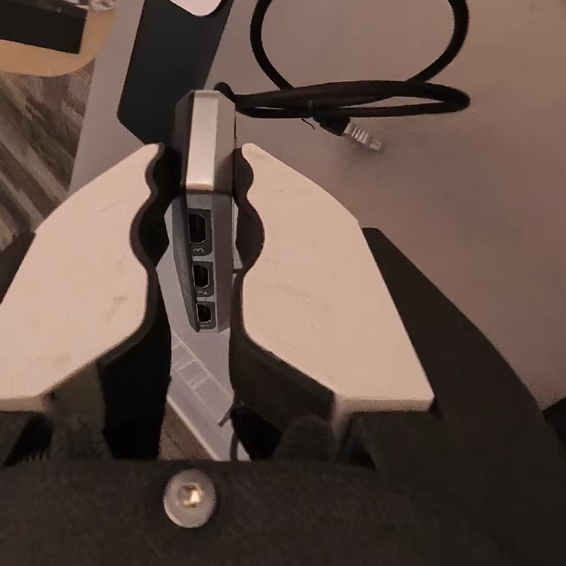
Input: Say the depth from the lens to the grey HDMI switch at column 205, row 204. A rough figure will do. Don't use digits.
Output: Twelve centimetres.
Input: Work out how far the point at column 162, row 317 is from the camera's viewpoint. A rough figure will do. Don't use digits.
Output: Eight centimetres.
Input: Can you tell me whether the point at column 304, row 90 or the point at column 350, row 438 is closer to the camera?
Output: The point at column 350, row 438.
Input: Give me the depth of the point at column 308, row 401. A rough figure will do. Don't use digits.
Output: Seven centimetres.
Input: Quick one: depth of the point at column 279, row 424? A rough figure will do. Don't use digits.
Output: Eight centimetres.
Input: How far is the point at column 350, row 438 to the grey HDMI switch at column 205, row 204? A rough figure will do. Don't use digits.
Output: Seven centimetres.
